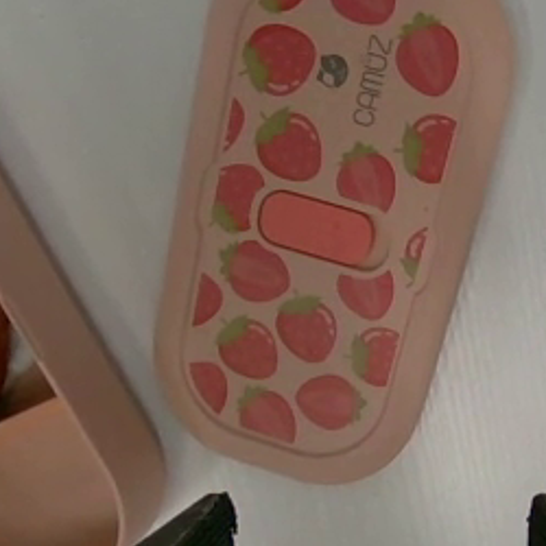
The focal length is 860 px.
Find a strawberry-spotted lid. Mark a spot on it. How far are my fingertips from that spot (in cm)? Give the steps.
Where the fingertips would meet: at (373, 504), depth ≈ 14.9 cm
Strawberry-spotted lid: at (354, 95), depth ≈ 27.7 cm
Forward = object depth − fingertip depth = 27.7 − 14.9 = 12.8 cm
Right of the fingertips ≈ -0.9 cm
Down from the fingertips ≈ -11.5 cm
Straight-line distance = √(forward² + right² + down²) = √(12.8² + (-0.9)² + (-11.5)²) = 17.2 cm
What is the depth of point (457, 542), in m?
0.328
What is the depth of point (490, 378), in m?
0.306
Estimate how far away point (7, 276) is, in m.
0.292
